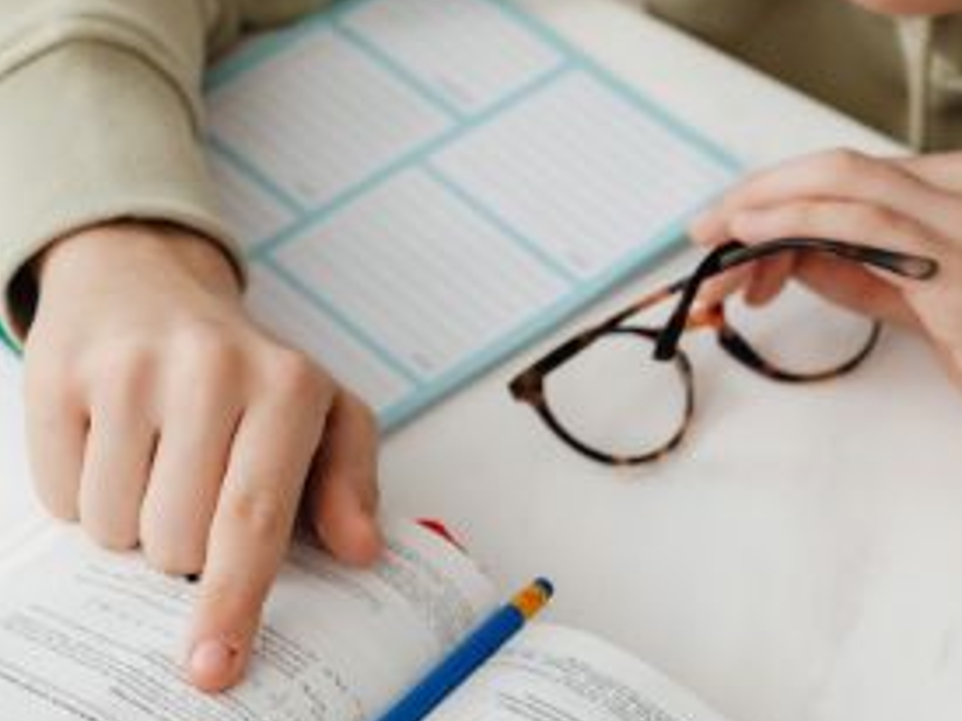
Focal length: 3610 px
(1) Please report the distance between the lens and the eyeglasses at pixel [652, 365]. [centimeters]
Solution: 118.5 centimeters
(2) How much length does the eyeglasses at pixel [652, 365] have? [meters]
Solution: 0.139 meters
